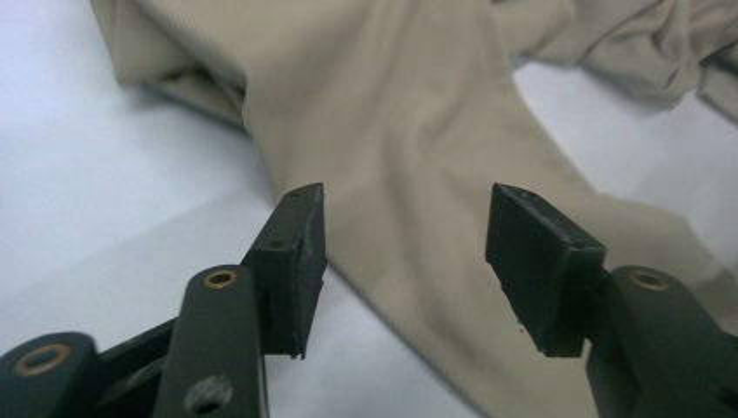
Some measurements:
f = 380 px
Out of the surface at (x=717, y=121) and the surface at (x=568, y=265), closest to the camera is the surface at (x=568, y=265).
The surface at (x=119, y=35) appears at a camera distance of 118 millimetres.
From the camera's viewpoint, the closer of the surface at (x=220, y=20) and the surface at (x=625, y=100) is the surface at (x=220, y=20).
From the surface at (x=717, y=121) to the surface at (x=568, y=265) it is 235 millimetres.
